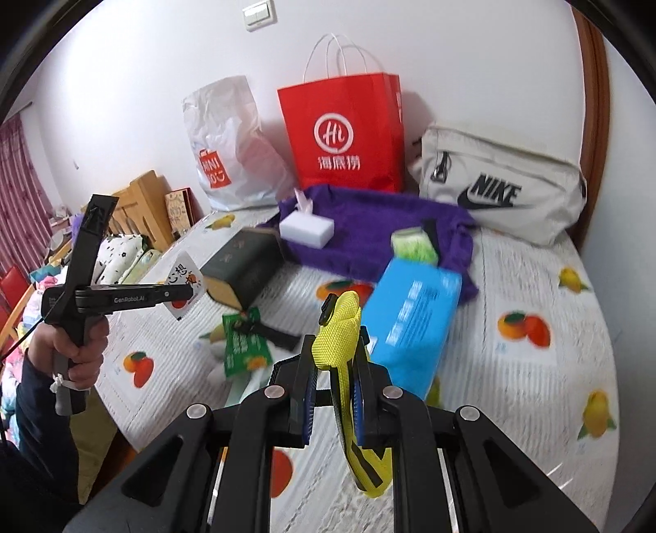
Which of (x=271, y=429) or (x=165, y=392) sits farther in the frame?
(x=165, y=392)

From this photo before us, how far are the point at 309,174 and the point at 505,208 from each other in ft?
1.367

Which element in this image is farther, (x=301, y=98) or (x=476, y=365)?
(x=301, y=98)

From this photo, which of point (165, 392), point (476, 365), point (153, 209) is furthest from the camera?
point (153, 209)

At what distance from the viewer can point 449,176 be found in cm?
40.0

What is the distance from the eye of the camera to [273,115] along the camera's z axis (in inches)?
22.10

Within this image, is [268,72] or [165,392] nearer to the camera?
[165,392]

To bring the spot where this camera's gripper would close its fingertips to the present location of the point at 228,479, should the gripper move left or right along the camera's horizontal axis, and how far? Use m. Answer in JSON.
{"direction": "left", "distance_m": 0.025}

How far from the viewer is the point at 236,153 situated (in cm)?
45.7

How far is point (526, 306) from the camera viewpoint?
26.9 centimetres

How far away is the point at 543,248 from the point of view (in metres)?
0.348

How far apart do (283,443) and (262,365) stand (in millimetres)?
197

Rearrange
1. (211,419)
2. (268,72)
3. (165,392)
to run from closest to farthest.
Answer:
(211,419), (165,392), (268,72)

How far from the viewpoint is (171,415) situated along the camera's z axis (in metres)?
0.229

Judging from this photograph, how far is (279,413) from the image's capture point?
6.9cm

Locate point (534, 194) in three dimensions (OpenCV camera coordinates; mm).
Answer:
(349, -148, 317)

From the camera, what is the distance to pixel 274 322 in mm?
325

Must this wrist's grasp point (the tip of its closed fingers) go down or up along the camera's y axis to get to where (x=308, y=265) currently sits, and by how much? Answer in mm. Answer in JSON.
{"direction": "up", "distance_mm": 57}

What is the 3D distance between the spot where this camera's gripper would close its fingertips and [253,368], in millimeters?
152

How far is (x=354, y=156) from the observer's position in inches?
18.10

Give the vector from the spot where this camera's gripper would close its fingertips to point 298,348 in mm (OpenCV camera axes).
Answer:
(-41, 43, 152)

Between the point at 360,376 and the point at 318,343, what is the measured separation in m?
0.021

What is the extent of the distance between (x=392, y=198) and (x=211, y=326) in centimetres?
39.4

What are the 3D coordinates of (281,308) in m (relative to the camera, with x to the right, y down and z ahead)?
(-0.072, 0.040, 0.342)

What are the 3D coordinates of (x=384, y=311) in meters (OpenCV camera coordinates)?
(0.049, 0.031, 0.238)

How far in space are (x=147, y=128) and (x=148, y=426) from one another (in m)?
1.076

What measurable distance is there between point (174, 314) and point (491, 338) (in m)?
0.375
